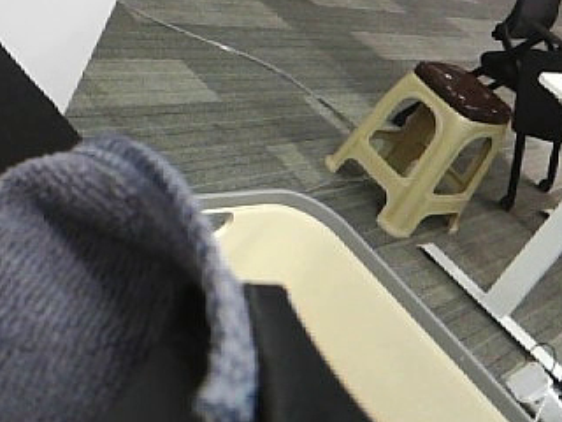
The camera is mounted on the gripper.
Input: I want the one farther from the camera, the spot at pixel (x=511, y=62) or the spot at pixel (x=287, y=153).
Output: The farther one is the spot at pixel (x=511, y=62).
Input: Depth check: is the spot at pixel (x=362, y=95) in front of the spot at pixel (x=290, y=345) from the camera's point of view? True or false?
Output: False.
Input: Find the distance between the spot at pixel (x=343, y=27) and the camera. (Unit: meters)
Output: It's about 4.15 m away.
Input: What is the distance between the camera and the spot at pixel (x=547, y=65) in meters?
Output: I'd estimate 3.10 m.
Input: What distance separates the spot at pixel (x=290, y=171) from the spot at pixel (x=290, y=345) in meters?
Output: Around 2.68 m, point to point.
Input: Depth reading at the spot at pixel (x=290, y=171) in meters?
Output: Looks like 2.77 m.
